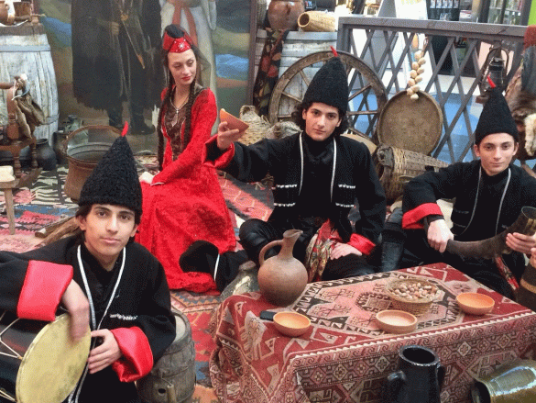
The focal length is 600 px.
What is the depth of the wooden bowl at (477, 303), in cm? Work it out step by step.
Opposite edges: (456, 299), (494, 305)
True span ≈ 18.2 cm
Span in pixels = √((494 - 456)² + (305 - 299)²) = 38 px
Depth = focal length × true span / span in pixels = 600 × 18.2 / 38 = 287.4 cm
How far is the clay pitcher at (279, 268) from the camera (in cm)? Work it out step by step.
Opposite edges: (285, 231), (285, 306)
True span ≈ 34.7 cm
Span in pixels = 306 - 231 = 75 px
Depth = focal length × true span / span in pixels = 600 × 34.7 / 75 = 277.6 cm
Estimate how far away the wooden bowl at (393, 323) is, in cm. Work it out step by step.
Opposite edges: (375, 319), (417, 323)
True span ≈ 19.0 cm
Span in pixels = √((417 - 375)² + (323 - 319)²) = 42 px
Depth = focal length × true span / span in pixels = 600 × 19.0 / 42 = 271.4 cm
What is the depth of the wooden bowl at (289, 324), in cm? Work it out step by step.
Opposite edges: (273, 324), (310, 324)
True span ≈ 16.3 cm
Span in pixels = 310 - 273 = 37 px
Depth = focal length × true span / span in pixels = 600 × 16.3 / 37 = 264.3 cm
